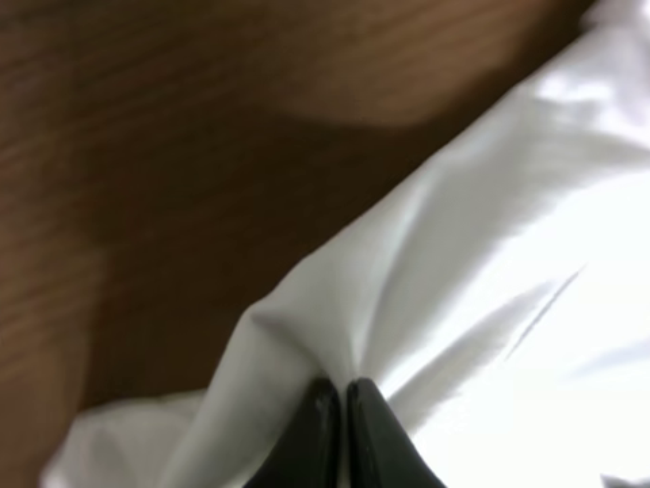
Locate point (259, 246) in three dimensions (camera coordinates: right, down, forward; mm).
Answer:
(-21, 1, 143)

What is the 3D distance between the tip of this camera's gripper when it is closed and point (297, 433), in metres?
0.029

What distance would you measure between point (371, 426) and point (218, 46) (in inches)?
4.51

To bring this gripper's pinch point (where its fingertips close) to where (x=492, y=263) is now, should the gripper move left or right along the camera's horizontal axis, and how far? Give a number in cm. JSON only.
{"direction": "right", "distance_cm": 5.4}

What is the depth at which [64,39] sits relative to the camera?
0.420 feet

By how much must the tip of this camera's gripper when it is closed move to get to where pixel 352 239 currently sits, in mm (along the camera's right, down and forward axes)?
(6, -35, 48)

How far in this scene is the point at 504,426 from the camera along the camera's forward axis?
0.163 m

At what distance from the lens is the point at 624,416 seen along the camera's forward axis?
0.168 meters

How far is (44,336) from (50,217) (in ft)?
0.125

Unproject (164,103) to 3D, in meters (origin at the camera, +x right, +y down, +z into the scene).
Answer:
(-0.048, -0.042, 0.133)

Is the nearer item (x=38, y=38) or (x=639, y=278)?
(x=38, y=38)

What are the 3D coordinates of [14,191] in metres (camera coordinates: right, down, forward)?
(-0.092, -0.016, 0.134)

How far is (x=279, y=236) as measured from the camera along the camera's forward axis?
144 mm

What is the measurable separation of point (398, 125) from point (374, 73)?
0.058 feet

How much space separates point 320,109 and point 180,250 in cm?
6.2

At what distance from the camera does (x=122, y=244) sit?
0.139m

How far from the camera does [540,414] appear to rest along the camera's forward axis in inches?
6.46

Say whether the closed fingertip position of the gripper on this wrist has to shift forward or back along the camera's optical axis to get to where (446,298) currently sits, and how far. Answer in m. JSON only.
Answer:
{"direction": "forward", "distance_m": 0.054}

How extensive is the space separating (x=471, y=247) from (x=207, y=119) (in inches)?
3.71

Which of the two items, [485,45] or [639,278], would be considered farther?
[639,278]

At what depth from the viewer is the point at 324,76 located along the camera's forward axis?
5.36 inches

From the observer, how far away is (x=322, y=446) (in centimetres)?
6.5

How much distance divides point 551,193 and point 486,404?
3.16 inches

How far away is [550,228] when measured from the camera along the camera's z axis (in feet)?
0.487

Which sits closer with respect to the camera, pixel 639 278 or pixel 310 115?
pixel 310 115
